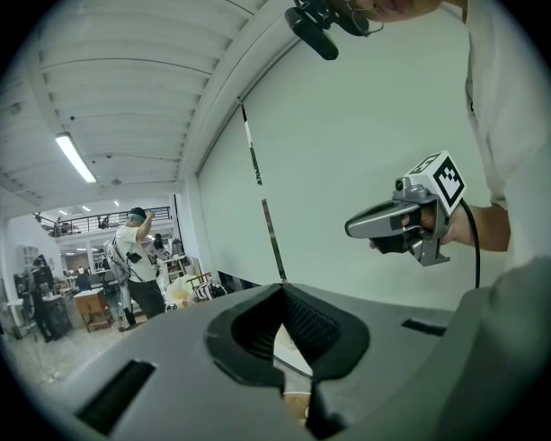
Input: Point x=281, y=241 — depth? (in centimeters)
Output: About 99.2 centimeters
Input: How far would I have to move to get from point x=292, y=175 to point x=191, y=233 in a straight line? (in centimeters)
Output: About 231.7 centimeters
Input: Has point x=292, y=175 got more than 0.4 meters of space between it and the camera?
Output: Yes
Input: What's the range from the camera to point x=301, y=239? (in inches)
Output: About 34.1 inches
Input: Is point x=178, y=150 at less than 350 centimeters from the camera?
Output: Yes
